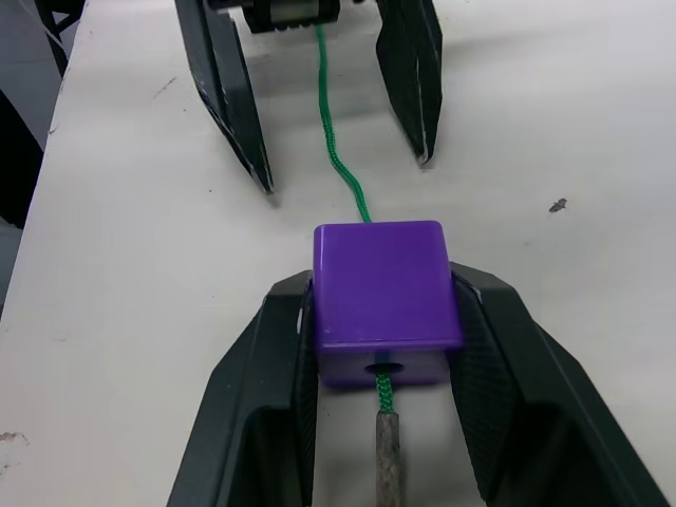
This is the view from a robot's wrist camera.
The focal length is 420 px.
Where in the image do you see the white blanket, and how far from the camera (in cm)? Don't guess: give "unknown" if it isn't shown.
unknown
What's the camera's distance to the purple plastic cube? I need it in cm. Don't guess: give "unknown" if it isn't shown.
approximately 8.3 cm
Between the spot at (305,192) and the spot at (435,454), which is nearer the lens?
the spot at (435,454)
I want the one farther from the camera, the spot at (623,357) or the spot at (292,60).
the spot at (292,60)
